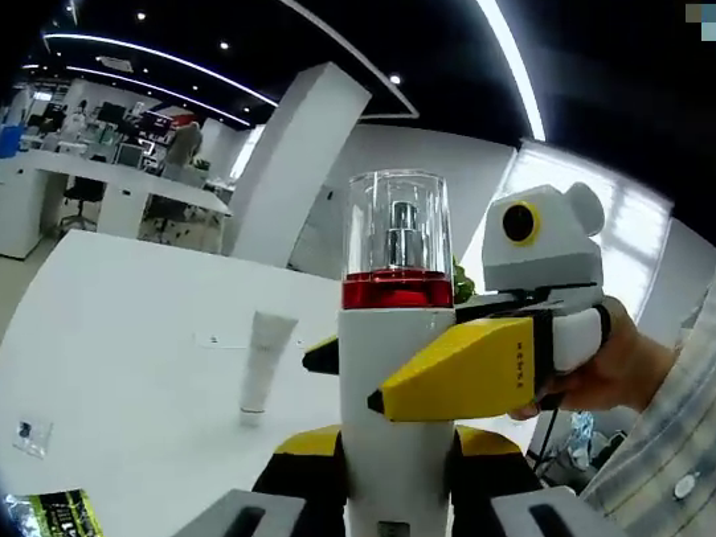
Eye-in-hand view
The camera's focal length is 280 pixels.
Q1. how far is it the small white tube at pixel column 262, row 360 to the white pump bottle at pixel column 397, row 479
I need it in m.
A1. 0.297 meters

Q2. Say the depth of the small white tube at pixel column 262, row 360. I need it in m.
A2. 0.330 meters

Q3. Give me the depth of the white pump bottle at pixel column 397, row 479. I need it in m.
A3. 0.069 meters

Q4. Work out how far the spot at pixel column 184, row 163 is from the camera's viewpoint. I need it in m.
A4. 2.779 meters

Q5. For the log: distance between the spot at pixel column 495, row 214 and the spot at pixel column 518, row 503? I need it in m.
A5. 0.158 meters

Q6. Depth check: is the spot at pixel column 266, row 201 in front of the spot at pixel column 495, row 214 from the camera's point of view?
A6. no

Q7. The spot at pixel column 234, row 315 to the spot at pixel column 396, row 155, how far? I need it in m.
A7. 3.054 meters

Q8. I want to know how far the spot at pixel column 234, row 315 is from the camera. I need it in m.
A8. 0.649 meters

